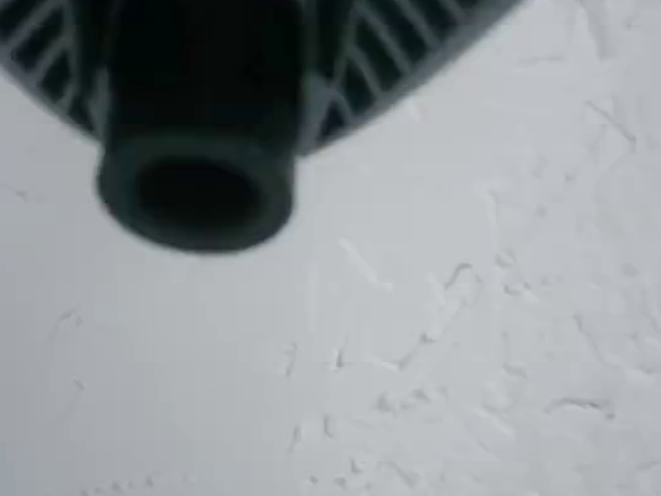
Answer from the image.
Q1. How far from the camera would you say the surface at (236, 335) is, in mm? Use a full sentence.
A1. The surface at (236, 335) sits 230 millimetres from the camera.

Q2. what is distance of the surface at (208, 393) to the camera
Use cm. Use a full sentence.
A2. The surface at (208, 393) appears at a camera distance of 22.7 centimetres.

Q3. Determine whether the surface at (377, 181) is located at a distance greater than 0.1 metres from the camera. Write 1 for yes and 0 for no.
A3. 1

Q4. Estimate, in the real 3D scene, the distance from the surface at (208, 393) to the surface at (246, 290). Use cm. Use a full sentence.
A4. The surface at (246, 290) lies at a distance from the surface at (208, 393) of about 4.3 centimetres.

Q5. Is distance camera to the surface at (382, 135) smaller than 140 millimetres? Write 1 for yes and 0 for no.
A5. 0

